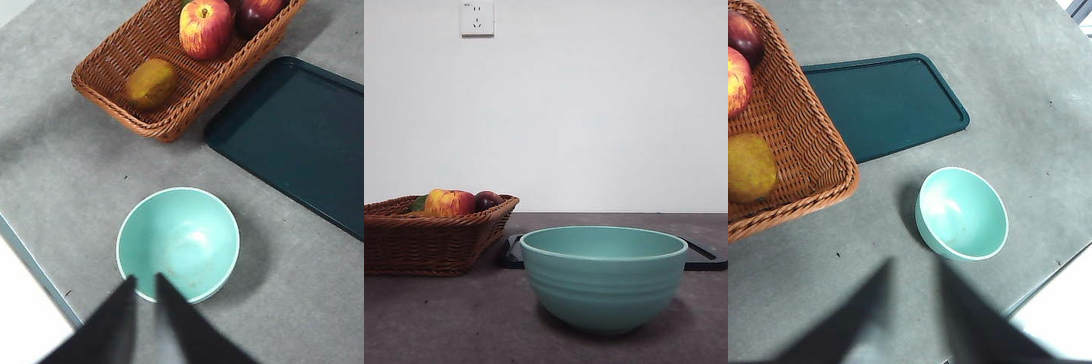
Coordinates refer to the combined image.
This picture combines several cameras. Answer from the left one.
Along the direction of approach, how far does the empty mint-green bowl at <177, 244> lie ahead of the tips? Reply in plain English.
The remaining forward travel before the fingers are even with the empty mint-green bowl at <177, 244> is 26.0cm.

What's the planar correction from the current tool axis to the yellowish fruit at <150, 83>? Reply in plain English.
The lateral and vertical move bringing the gripper in line with the yellowish fruit at <150, 83> is 0.8cm right and 3.6cm up.

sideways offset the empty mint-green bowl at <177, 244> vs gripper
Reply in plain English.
To line the gripper up with the empty mint-green bowl at <177, 244>, it needs to move 3.7cm right.

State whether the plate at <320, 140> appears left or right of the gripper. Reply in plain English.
To line up with the plate at <320, 140>, the gripper must shift right.

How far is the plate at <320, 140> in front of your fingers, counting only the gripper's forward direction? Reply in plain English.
The remaining forward travel before the fingers are even with the plate at <320, 140> is 30.6cm.

